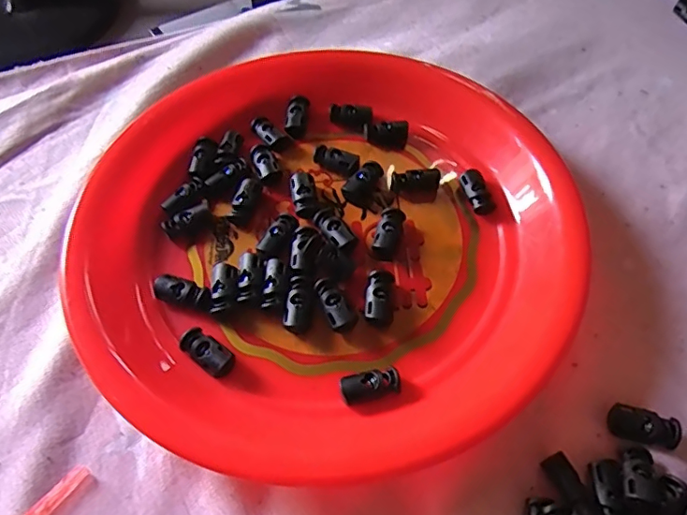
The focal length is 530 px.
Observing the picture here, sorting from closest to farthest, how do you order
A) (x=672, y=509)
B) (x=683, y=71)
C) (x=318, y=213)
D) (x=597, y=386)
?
(x=672, y=509)
(x=597, y=386)
(x=318, y=213)
(x=683, y=71)

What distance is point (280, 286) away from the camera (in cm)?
26.4

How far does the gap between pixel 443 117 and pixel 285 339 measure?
0.548ft

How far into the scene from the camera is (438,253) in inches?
11.27

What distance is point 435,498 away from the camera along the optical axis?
219mm

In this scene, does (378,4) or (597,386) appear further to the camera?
(378,4)

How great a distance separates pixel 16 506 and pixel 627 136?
0.39 m

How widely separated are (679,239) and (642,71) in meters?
0.14

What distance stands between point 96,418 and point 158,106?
18.1 cm

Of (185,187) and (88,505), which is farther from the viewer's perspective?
(185,187)

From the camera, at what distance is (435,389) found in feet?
0.80

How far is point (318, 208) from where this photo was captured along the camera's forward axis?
0.960ft

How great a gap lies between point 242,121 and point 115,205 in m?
0.10

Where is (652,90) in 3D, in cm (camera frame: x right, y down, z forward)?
(21.2, -11.5, 36.1)

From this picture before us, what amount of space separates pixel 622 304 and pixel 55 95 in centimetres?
37.1

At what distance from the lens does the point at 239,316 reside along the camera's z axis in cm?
26.3

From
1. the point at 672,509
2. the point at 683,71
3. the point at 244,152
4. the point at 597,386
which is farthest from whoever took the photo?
the point at 683,71

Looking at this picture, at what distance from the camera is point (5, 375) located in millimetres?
255

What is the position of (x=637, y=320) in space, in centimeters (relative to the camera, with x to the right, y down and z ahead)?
(15.0, 3.2, 26.9)

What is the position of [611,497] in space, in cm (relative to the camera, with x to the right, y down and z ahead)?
(11.1, 9.9, 21.7)

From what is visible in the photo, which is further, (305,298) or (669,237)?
(669,237)

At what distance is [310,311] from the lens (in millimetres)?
261

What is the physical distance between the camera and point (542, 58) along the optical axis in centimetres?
37.7
